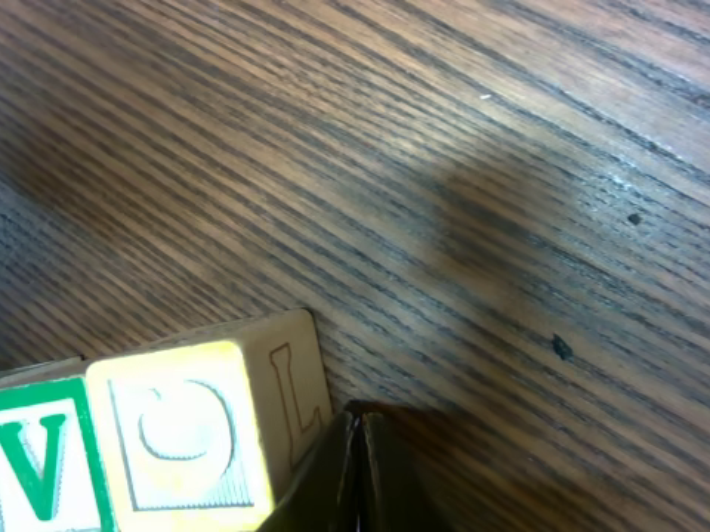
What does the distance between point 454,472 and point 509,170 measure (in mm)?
60

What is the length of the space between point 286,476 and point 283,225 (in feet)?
0.162

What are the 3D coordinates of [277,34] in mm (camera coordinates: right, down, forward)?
(-16, -49, 101)

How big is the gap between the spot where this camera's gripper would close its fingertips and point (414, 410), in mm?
13

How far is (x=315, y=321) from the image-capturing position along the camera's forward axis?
102 millimetres

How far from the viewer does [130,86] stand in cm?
11.0

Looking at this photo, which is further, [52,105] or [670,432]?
[52,105]

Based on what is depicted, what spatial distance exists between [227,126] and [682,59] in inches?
3.45

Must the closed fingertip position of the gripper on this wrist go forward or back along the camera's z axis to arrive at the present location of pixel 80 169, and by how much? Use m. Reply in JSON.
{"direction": "forward", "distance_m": 0.020}

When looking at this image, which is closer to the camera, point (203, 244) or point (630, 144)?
point (630, 144)

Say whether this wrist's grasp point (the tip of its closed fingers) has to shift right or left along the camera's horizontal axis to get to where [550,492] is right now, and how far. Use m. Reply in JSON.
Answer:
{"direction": "right", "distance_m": 0.037}

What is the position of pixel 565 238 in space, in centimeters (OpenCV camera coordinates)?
(3.9, -0.5, 8.8)

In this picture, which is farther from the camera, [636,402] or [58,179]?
[58,179]

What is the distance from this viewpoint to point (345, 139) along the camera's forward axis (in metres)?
0.098

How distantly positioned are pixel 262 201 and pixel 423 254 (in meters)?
0.036

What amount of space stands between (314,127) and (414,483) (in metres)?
0.070

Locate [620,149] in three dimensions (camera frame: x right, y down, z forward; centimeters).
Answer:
(4.7, -2.1, 8.5)

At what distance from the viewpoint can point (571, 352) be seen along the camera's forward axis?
0.290 ft

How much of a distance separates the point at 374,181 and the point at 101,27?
7.6 cm

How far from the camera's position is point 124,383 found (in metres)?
0.078

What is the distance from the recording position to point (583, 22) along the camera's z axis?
8.5cm

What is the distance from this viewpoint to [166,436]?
0.251 ft

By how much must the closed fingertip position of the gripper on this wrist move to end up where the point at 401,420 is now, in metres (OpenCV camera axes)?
(0.009, -0.003, 0.003)

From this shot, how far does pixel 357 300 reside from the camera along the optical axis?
0.099 meters

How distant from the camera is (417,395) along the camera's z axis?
97 millimetres
